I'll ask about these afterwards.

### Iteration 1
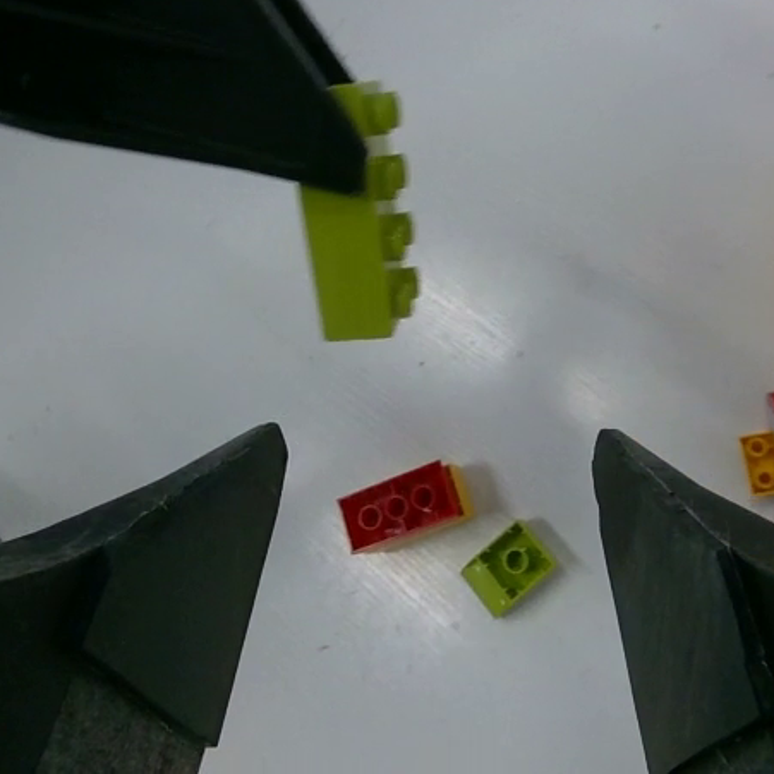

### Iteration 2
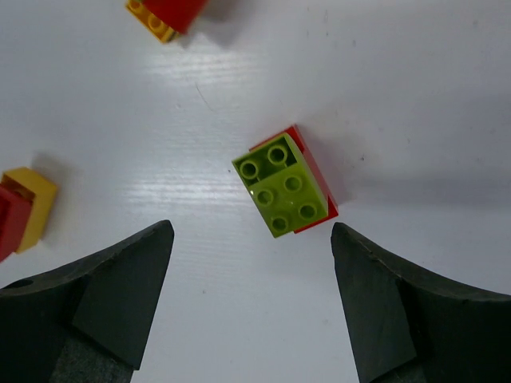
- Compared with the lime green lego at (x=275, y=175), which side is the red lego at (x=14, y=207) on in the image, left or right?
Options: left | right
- left
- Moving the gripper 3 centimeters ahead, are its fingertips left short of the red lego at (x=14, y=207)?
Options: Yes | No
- Yes
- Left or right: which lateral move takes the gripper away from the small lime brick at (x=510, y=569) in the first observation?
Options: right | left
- left
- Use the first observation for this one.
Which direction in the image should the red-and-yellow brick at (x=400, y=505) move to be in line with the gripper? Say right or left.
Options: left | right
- right
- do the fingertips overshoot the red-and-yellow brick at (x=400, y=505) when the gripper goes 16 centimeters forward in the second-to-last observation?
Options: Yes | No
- Yes
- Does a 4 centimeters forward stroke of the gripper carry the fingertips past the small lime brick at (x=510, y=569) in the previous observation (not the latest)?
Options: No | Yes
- No
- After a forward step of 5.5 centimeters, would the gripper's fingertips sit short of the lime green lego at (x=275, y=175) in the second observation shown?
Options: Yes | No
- No
